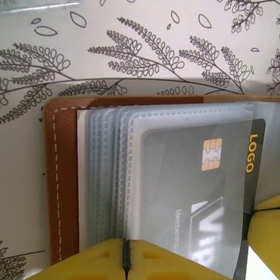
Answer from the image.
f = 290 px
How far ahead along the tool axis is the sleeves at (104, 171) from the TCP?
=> 0.5 centimeters.
